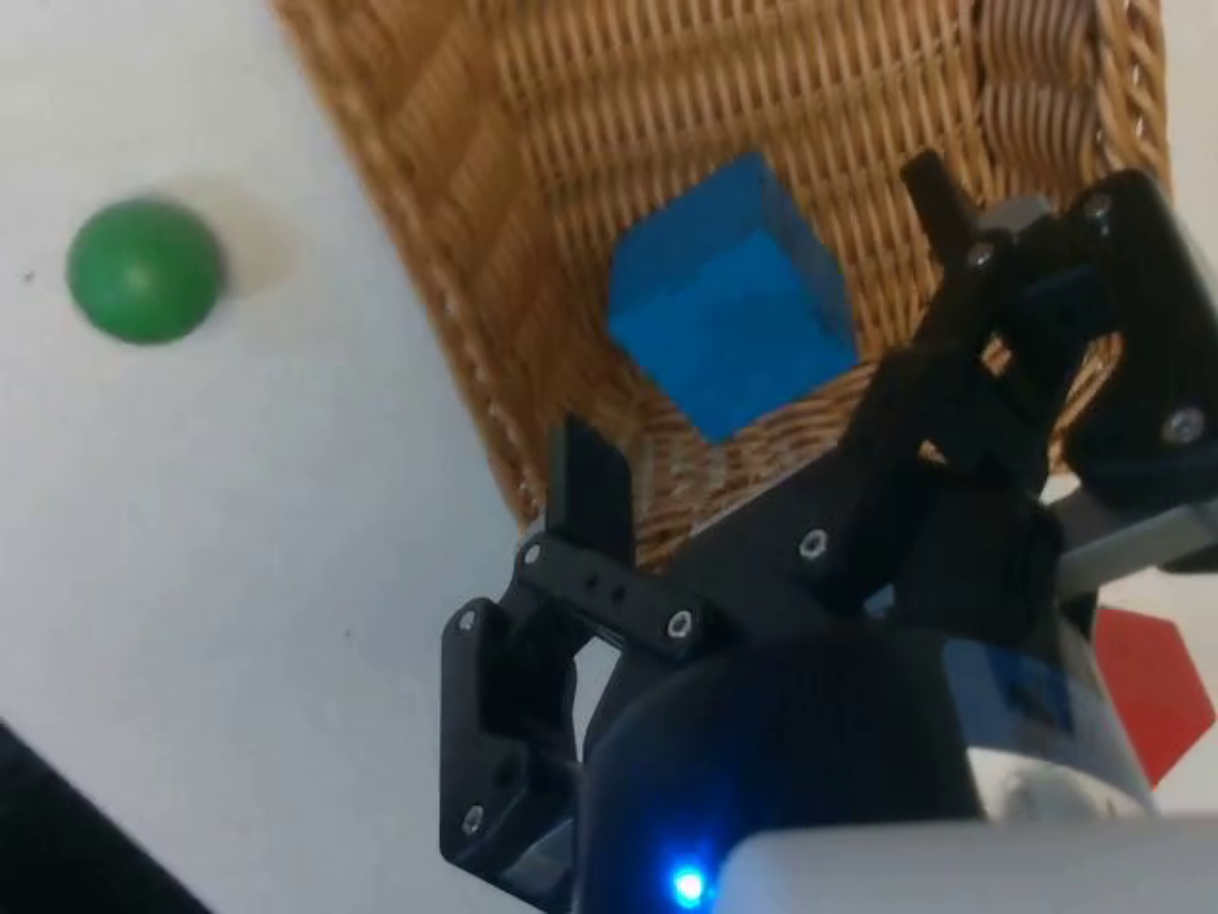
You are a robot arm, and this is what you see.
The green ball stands 4.0 centimetres high.
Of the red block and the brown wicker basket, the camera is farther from the red block.
